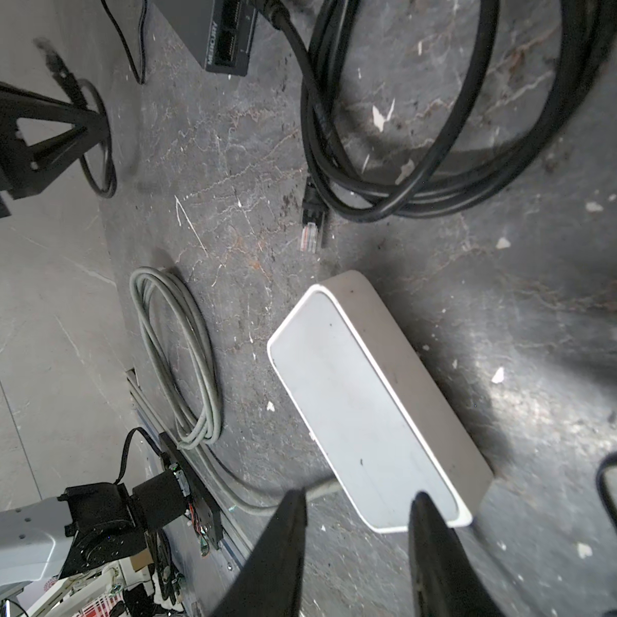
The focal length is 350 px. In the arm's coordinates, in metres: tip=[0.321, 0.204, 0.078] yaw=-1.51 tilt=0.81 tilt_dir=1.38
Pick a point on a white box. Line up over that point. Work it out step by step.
White box: at (390, 435)
Going straight down, the gripper lands at: (471, 408)
Offset right in the image ≈ -0.023 m
Offset up in the image ≈ -0.011 m
Image right, in the arm's axes = (cos(yaw), sin(yaw)) = (cos(-1.51), sin(-1.51)) = (0.061, -0.998)
Image up, in the arm's axes = (-sin(yaw), cos(yaw)) = (0.998, 0.061)
Move = offset right × image right + offset up × image up = -0.023 × (0.061, -0.998) + (-0.011) × (0.998, 0.061) = (-0.012, 0.022) m
New position = tip + move = (0.321, 0.204) + (-0.012, 0.022) = (0.309, 0.226) m
Length of the move = √((-0.012)² + 0.022²) = 0.025 m
Lined up before the move (within 0.02 m)? 0.025 ≥ 0.02, so no
